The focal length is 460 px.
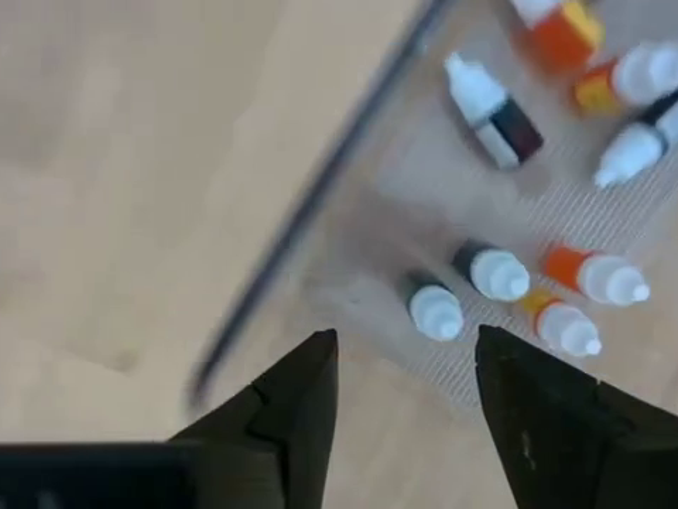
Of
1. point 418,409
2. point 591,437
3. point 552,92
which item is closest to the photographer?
point 591,437

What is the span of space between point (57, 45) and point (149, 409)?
0.15 metres

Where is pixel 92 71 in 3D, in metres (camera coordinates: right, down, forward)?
(-0.094, -0.070, 0.178)

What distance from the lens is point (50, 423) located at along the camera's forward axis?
203 millimetres

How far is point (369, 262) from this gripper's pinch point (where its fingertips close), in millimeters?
88

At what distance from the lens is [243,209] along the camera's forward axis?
0.621ft

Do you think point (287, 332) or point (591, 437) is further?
point (287, 332)

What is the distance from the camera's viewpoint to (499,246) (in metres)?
0.20

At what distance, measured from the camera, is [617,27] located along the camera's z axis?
0.595 ft

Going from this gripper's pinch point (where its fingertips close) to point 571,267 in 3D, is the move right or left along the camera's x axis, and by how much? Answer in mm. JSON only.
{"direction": "right", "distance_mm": 79}

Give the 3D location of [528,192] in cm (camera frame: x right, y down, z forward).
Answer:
(8.1, -2.6, 19.2)

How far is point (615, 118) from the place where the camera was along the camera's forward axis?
187 millimetres

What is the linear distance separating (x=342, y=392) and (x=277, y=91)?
0.429 ft

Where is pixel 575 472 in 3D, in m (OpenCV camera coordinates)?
(0.034, 0.031, 0.063)

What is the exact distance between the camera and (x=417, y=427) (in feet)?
0.69

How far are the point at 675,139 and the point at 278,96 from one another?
16.3 cm

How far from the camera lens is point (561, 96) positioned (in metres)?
0.18

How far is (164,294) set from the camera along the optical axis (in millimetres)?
194

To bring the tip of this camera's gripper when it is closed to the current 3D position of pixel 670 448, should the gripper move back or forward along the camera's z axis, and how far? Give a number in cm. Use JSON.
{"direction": "back", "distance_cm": 6.3}

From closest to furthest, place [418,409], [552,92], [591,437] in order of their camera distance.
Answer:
[591,437] → [552,92] → [418,409]

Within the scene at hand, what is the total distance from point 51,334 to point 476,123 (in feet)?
0.65

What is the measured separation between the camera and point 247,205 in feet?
0.62

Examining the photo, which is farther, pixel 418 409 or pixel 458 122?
pixel 418 409

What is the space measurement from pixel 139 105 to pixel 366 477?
0.19 metres

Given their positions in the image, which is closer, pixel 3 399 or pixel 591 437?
pixel 591 437

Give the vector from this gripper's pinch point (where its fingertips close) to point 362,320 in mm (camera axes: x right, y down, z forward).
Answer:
(-5, 9, 90)
